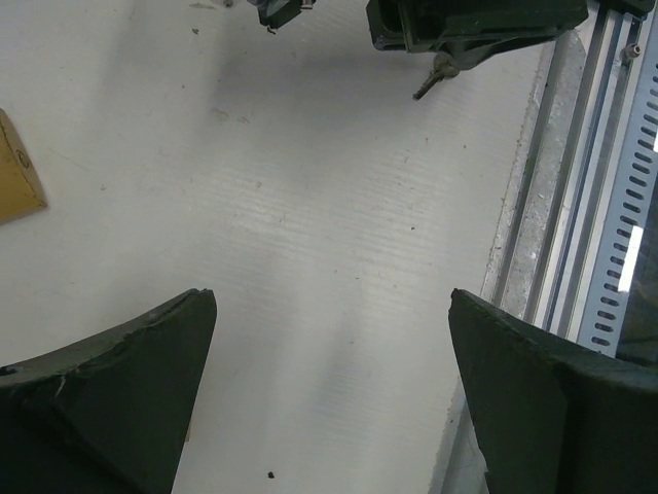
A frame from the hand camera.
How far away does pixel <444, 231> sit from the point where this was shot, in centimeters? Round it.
Approximately 28 centimeters.
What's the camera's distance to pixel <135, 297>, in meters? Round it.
Close to 0.24 meters.
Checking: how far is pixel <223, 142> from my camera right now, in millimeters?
That's 248 millimeters.
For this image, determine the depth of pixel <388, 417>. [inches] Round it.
11 inches.
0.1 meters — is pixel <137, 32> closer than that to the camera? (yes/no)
No
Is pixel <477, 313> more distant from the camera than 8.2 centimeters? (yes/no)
Yes
